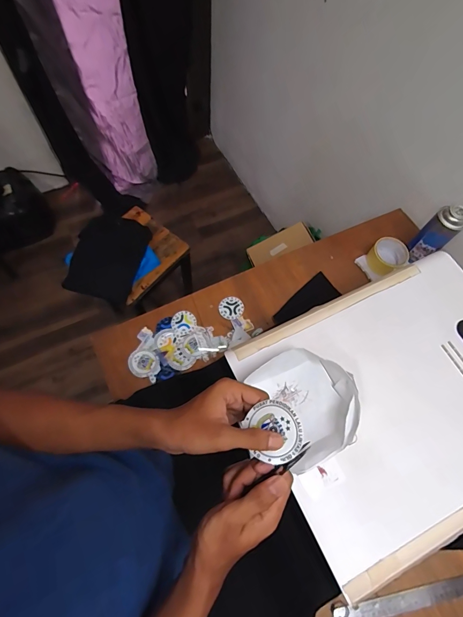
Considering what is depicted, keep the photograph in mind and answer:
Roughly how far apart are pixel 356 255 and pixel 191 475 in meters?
0.661

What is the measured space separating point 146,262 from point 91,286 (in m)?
0.191

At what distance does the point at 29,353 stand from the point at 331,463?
1497mm

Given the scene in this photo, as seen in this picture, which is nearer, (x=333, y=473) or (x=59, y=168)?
(x=333, y=473)

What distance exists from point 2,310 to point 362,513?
174.7cm

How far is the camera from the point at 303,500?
0.493 metres

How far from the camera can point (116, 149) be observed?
1.745 meters

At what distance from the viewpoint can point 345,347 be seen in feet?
1.974

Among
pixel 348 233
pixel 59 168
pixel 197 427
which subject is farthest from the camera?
pixel 59 168

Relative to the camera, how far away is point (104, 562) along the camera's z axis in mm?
323

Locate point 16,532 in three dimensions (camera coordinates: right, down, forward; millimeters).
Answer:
(-169, 176, 262)

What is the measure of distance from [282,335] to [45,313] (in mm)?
1419

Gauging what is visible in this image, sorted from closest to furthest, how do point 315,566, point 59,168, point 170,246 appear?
point 315,566
point 170,246
point 59,168

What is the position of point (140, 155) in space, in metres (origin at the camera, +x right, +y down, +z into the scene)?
(-0.520, -0.875, 1.903)

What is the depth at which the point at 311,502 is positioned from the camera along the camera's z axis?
493mm

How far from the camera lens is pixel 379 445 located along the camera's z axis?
0.535 m

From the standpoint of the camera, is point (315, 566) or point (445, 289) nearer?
point (315, 566)

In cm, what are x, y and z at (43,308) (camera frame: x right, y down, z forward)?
(-91.6, 0.1, 161.9)

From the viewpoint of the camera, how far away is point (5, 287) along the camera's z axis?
1660 millimetres

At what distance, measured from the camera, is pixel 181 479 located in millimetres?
541

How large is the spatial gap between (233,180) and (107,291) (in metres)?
1.325

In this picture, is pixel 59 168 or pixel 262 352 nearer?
pixel 262 352

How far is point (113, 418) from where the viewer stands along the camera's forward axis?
369 mm
